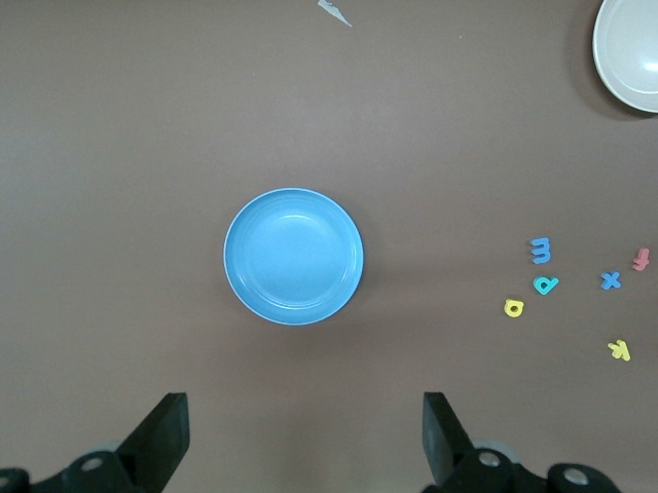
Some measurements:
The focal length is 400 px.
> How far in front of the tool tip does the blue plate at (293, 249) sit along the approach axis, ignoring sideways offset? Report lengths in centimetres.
approximately 42.0 cm
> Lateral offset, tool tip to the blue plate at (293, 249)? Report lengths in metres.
left 0.046 m
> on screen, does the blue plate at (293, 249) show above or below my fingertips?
above
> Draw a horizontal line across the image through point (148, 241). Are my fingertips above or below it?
below
